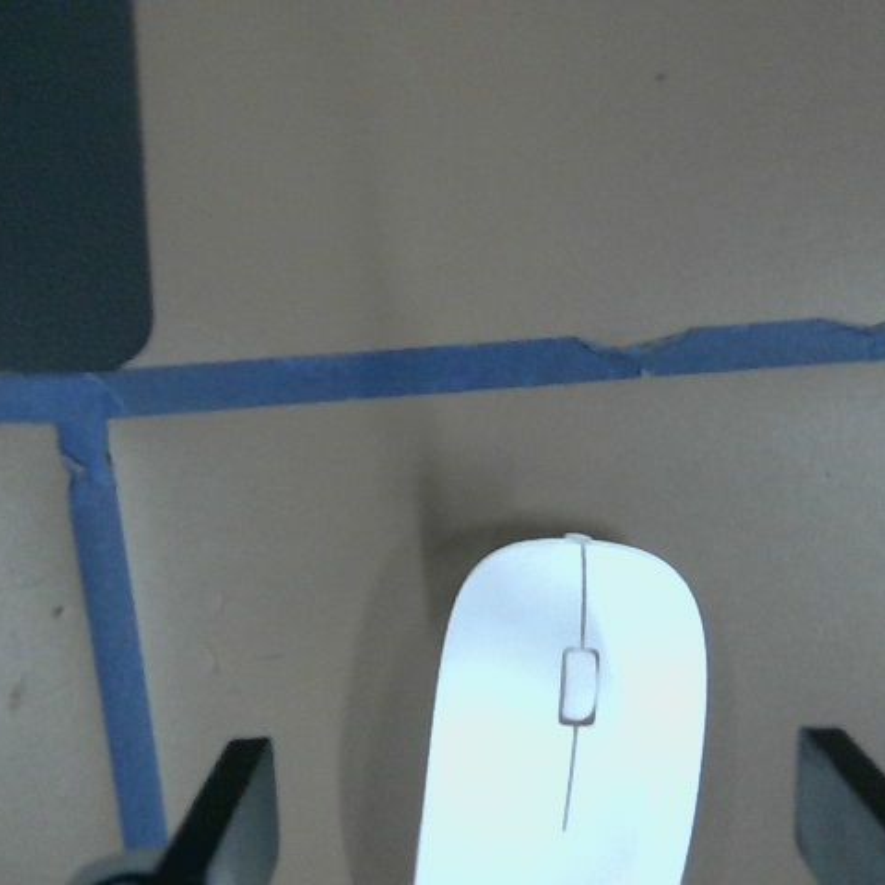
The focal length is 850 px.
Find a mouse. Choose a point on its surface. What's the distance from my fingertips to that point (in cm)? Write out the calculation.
Where the fingertips would meet: pixel (531, 757), depth ≈ 16.0 cm
Mouse: pixel (570, 699), depth ≈ 17.1 cm
Forward = object depth − fingertip depth = 17.1 − 16.0 = 1.1 cm
Right of the fingertips ≈ 0.9 cm
Down from the fingertips ≈ -0.7 cm
Straight-line distance = √(forward² + right² + down²) = √(1.1² + 0.9² + (-0.7)²) = 1.6 cm
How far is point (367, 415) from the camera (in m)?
0.177
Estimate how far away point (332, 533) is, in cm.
18.1
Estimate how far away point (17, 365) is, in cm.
16.8
